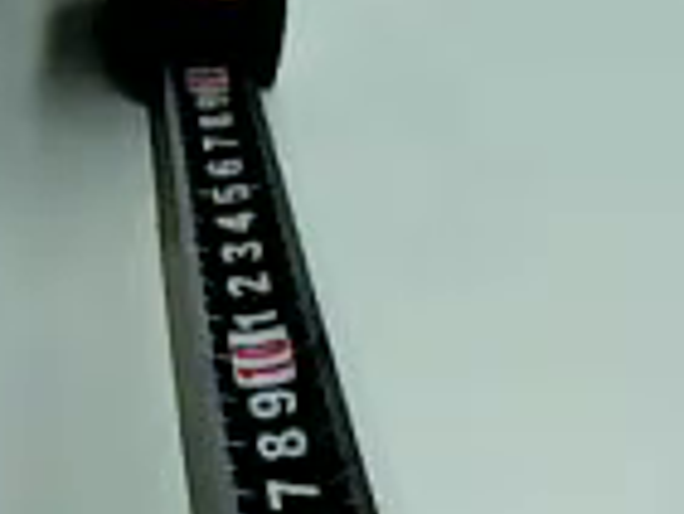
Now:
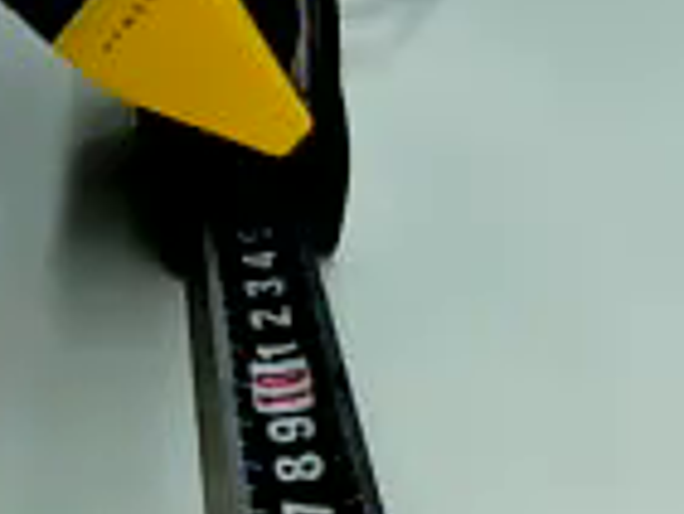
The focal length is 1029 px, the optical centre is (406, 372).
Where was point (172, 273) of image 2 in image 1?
[135, 101]
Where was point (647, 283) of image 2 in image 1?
[547, 111]
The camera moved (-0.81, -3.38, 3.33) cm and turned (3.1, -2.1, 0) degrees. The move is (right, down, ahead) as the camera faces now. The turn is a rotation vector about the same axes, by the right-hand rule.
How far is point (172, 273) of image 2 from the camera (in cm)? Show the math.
In image 1: (135, 101)
Lens distortion: too large to triangulate
Depth ≈ 22.9 cm
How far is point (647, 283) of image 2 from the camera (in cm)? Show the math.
In image 1: (547, 111)
Lens distortion: too large to triangulate
Depth ≈ 22.7 cm
